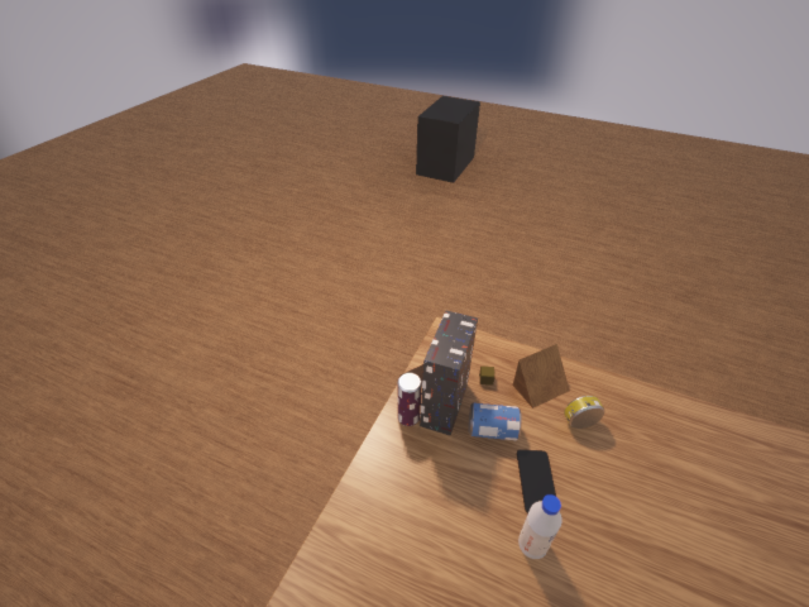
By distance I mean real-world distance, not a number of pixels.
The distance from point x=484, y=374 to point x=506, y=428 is 17.3 cm.
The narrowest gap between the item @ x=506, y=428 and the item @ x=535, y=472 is 2.0 cm.
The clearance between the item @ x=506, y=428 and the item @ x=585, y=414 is 10.7 cm.
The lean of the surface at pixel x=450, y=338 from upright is 90 deg.
